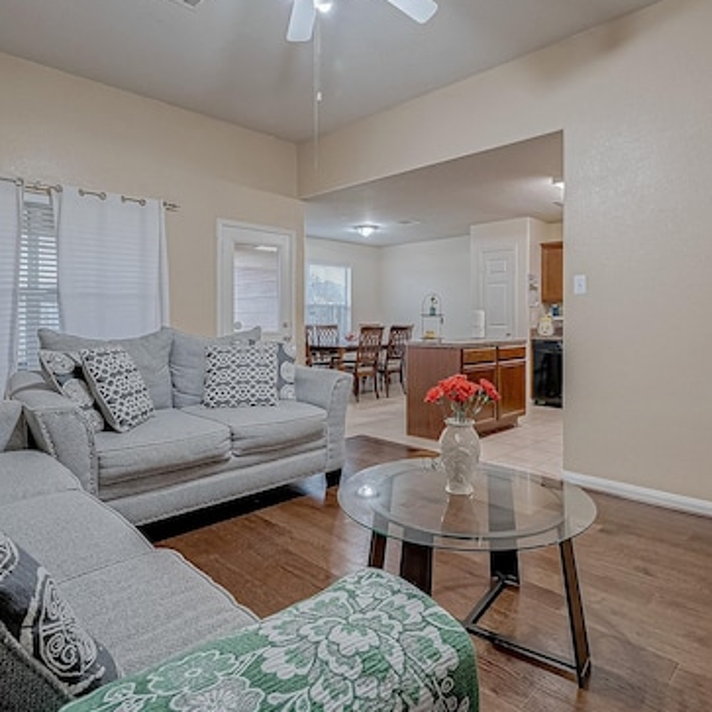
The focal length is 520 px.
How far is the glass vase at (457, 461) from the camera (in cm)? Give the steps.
Edge pixels: (458, 417), (458, 495)
Actual size ≈ 28.1 cm
Apparent size = 495 − 417 = 78 px
Depth = focal length × actual size / apparent size = 520 × 28.1 / 78 = 187.3 cm
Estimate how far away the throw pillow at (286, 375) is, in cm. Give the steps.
Edge pixels: (286, 343), (287, 400)
Actual size ≈ 37.2 cm
Apparent size = √((287 − 286)² + (400 − 343)²) = 57 px
Depth = focal length × actual size / apparent size = 520 × 37.2 / 57 = 339.4 cm
